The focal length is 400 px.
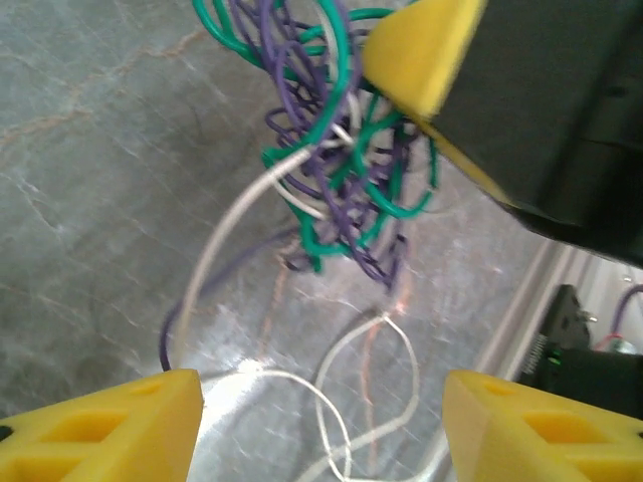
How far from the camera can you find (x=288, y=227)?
173 millimetres

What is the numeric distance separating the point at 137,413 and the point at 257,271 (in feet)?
0.30

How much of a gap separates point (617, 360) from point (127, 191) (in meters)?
0.33

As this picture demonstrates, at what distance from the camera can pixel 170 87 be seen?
14.5 centimetres

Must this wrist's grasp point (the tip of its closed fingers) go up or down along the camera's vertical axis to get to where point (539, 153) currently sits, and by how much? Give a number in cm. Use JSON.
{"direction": "up", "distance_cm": 5.6}

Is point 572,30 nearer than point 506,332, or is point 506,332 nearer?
point 572,30

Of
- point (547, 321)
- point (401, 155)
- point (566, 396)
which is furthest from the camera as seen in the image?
point (547, 321)

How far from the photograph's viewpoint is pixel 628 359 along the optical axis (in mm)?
273

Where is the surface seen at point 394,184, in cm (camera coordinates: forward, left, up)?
(12.2, -2.4, 1.8)

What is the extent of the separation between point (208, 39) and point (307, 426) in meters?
0.17

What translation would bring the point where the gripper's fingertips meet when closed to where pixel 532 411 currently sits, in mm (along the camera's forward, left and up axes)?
(-23, -38, 4)

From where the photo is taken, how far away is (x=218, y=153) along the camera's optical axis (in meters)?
0.15

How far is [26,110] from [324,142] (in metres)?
0.09

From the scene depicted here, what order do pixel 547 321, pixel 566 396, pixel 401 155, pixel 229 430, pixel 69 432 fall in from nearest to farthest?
pixel 69 432 < pixel 401 155 < pixel 229 430 < pixel 566 396 < pixel 547 321

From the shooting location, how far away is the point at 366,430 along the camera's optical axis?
0.19 meters

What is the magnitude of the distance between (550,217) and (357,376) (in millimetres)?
122

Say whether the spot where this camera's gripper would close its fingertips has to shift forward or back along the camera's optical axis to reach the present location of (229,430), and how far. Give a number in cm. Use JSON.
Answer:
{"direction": "forward", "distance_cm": 5.1}

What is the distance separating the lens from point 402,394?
208 millimetres

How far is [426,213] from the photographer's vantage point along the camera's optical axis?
0.24 meters

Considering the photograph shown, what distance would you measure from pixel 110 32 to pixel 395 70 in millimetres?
98

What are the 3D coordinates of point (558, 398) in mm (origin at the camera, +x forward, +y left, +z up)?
(74, -46, -30)

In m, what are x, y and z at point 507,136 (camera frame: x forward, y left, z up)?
(0.096, -0.047, 0.026)

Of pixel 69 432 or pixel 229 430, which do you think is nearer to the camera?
pixel 69 432

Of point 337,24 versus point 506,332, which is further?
point 506,332

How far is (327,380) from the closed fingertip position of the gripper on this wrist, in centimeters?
8.8

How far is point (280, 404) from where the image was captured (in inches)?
6.31

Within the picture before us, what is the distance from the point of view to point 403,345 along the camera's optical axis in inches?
8.38
